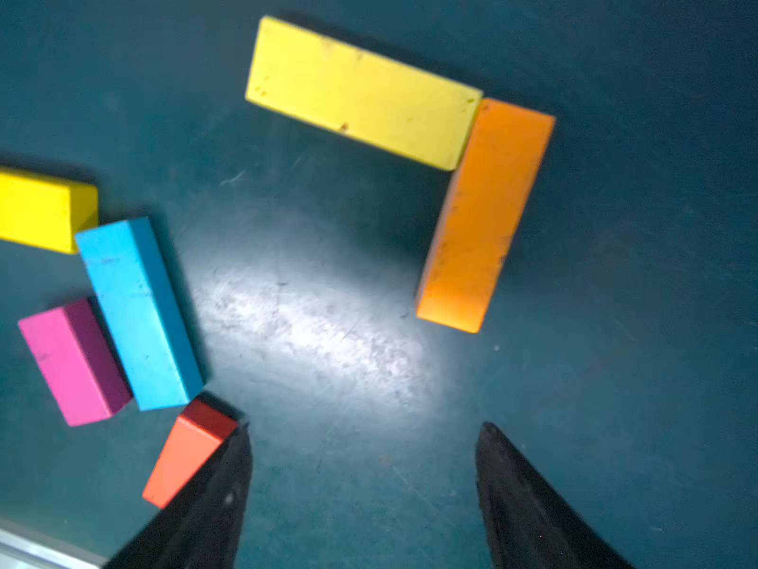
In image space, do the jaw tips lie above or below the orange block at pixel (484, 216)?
below

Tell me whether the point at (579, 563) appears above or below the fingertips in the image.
below

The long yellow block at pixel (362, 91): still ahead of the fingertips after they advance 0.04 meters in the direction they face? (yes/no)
yes

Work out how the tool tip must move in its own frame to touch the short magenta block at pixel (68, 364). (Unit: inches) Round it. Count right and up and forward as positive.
-6, -1, 3

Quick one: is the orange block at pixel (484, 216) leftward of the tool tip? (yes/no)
no

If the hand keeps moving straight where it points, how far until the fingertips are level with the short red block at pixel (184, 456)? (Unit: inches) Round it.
2

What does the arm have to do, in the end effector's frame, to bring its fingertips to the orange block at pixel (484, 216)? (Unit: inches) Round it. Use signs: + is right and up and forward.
2, 2, 3

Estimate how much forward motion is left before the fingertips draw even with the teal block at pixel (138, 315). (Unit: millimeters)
67

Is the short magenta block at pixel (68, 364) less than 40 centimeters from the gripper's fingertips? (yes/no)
yes

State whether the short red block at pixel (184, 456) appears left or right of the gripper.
left

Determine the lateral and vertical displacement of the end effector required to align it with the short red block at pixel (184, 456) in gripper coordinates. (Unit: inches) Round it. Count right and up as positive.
-4, -3

